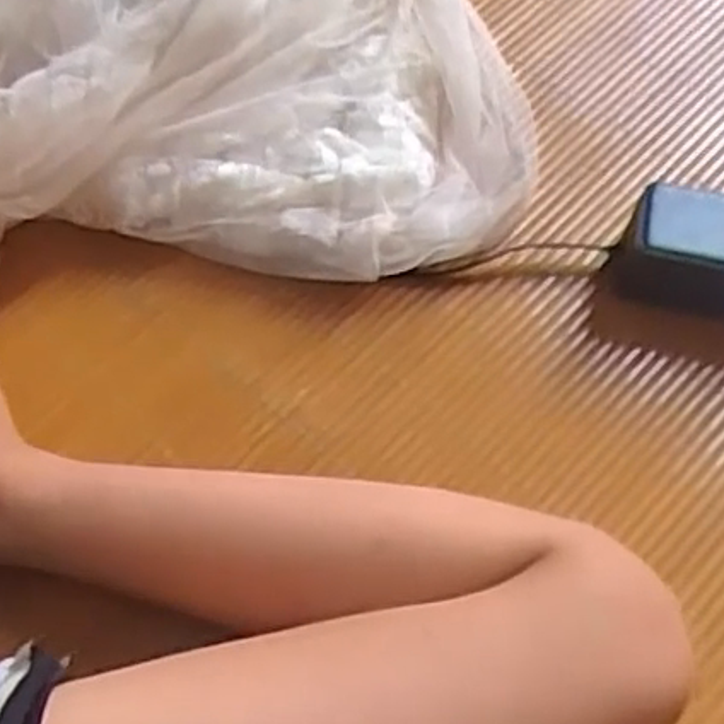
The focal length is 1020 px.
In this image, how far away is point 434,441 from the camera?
580 millimetres

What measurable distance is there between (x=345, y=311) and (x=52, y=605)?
23.6cm

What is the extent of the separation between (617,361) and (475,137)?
0.557 ft

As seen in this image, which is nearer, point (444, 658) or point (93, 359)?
point (444, 658)

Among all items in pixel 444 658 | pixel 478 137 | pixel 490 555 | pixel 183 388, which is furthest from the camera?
pixel 478 137

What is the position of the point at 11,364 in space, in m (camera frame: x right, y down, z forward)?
(-0.209, 0.001, 0.592)

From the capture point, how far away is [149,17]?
604mm

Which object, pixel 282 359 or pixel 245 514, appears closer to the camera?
pixel 245 514

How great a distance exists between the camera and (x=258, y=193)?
0.616m

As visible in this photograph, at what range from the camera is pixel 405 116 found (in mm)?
675

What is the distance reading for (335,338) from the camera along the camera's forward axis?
0.594 meters

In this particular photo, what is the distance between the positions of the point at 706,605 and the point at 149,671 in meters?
0.287

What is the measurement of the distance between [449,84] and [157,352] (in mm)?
275

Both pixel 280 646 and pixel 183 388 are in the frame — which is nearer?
pixel 280 646

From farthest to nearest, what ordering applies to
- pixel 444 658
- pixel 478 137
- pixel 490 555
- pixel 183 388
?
pixel 478 137, pixel 183 388, pixel 490 555, pixel 444 658

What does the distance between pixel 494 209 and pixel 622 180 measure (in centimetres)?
19.1

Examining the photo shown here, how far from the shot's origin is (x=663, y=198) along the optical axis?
59.0 centimetres

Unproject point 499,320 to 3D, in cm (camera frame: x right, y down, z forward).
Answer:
(8.1, -2.4, 62.5)

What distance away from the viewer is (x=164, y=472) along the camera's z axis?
49.8 centimetres

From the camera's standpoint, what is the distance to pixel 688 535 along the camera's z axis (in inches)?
22.06

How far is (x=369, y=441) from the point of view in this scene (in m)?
0.569

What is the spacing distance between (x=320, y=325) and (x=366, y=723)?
0.861 feet

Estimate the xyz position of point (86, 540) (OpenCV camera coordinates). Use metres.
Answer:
(-0.134, 0.087, 0.483)
